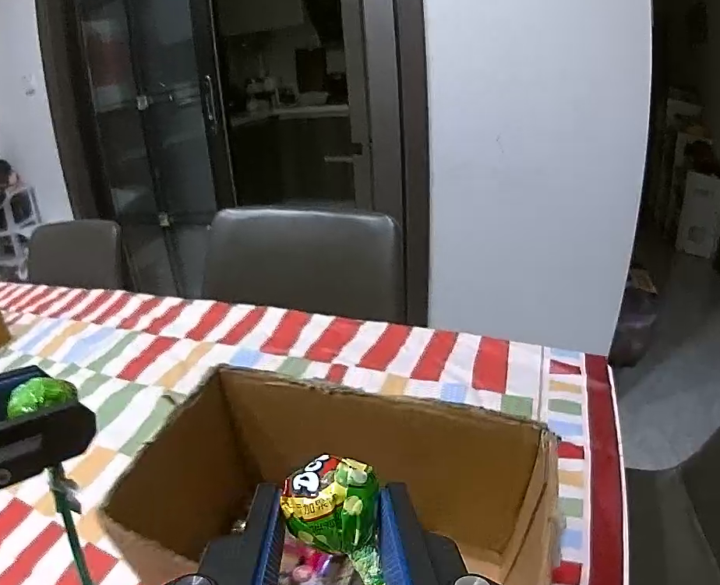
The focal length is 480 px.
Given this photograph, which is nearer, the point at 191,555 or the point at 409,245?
the point at 191,555

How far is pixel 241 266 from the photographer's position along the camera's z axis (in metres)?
0.82

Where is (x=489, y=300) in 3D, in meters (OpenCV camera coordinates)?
(0.385, 0.017, 1.396)

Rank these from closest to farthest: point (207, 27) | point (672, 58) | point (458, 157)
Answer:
1. point (458, 157)
2. point (207, 27)
3. point (672, 58)

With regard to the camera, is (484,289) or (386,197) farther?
(386,197)

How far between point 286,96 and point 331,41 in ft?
1.96

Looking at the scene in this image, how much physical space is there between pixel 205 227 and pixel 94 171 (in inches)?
23.98

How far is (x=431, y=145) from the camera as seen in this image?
4.106ft

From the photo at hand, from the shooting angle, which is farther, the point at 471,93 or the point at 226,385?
the point at 471,93

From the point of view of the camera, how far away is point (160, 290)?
2.03 meters

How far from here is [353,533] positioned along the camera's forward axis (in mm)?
98

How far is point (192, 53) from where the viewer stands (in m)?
1.46

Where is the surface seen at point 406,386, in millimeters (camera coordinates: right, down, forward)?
(52, 105, 530)

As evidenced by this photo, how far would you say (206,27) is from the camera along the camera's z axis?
4.519ft

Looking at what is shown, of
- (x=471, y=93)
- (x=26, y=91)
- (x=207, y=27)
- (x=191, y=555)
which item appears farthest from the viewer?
(x=26, y=91)

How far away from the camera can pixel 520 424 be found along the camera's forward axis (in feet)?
0.85

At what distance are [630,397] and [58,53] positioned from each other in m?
2.61

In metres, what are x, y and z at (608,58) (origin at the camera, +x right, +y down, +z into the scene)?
(0.612, -0.604, 0.979)

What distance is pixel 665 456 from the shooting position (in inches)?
50.01

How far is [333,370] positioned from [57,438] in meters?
0.46

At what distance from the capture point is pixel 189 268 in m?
1.93

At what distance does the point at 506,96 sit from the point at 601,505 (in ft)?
3.42

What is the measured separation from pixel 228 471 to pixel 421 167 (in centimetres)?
110.3
